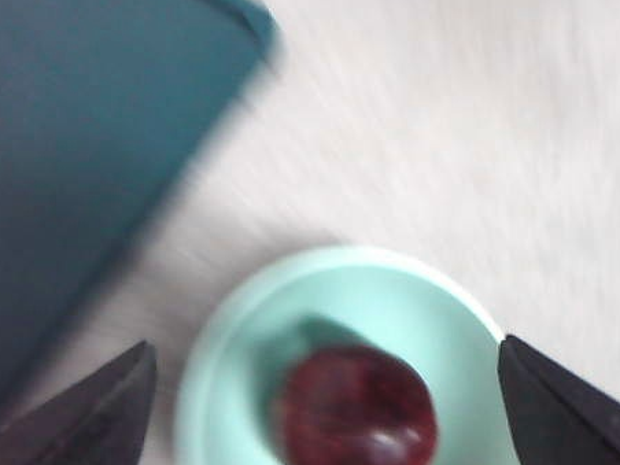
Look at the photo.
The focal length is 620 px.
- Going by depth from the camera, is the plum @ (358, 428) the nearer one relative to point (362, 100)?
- yes
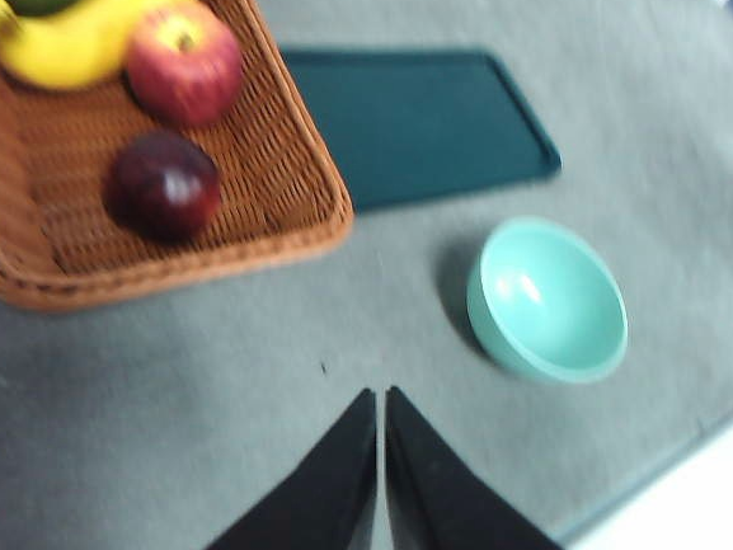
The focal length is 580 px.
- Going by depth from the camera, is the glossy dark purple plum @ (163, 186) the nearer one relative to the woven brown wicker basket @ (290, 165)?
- yes
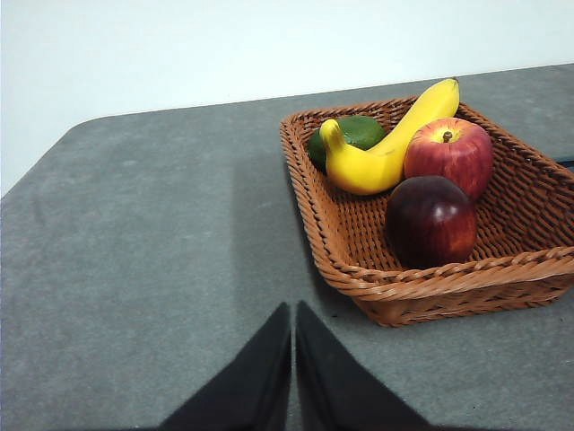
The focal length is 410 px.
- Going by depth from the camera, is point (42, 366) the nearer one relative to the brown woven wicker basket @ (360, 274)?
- no
